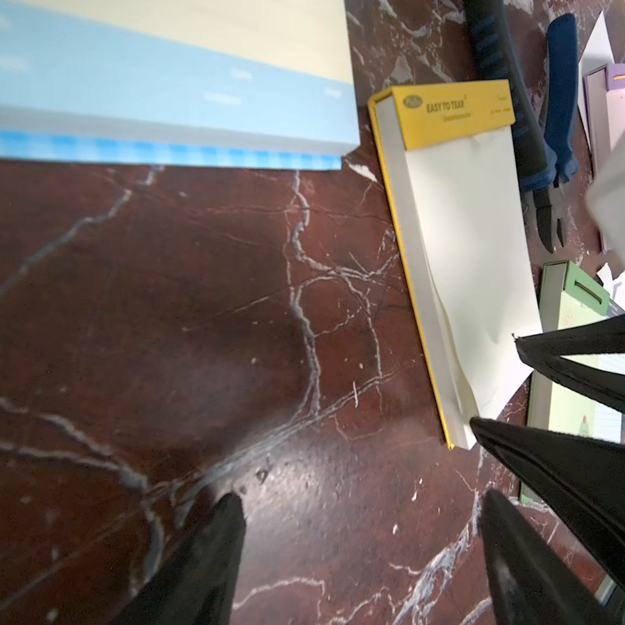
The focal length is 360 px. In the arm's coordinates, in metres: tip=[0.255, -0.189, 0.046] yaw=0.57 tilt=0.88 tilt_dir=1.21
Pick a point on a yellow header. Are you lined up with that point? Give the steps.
Yellow header: pixel (456, 110)
Going straight down, the gripper lands at: (293, 468)
Error right in the image ≈ 0.067 m
Error up in the image ≈ 0.125 m
Image right, in the arm's axes = (cos(yaw), sin(yaw)) = (cos(0.57), sin(0.57)) = (0.842, 0.540)
Image up, in the arm's axes = (-sin(yaw), cos(yaw)) = (-0.540, 0.842)
Move = error right · image right + error up · image up = 0.067 · (0.842, 0.540) + 0.125 · (-0.540, 0.842) = (-0.011, 0.141) m
Goal = tip + move = (0.255, -0.189) + (-0.011, 0.141) = (0.244, -0.048) m
Distance to move = √((-0.011)² + 0.141²) = 0.141 m
Lined up (within 0.02 m)? 0.141 ≥ 0.02, so no
